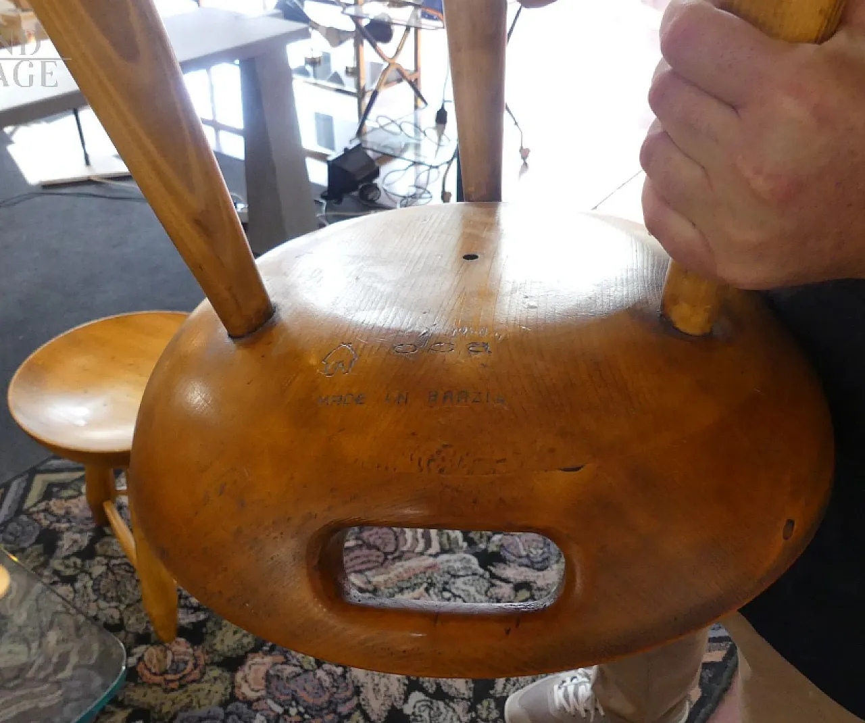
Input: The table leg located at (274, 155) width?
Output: approximately 0.4 ft
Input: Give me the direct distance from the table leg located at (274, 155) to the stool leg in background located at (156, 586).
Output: approximately 3.7 ft
